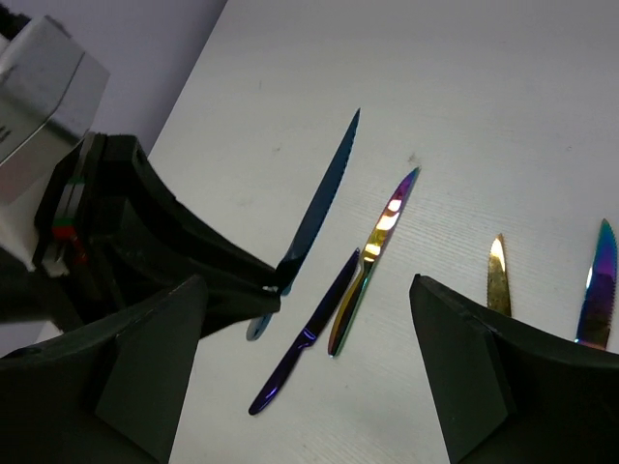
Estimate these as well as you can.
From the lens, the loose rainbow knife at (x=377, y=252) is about 40.0 cm away.
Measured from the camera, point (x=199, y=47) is 73.4 cm away.
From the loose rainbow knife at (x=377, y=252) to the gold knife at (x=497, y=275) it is 11.6 cm.
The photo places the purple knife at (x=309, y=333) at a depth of 40.9 cm.
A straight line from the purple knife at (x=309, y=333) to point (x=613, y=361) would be 36.1 cm long.
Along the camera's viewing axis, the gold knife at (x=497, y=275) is 33.4 cm out.
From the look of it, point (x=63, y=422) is 6.6 cm from the camera.
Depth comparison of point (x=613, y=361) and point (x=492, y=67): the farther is point (x=492, y=67).
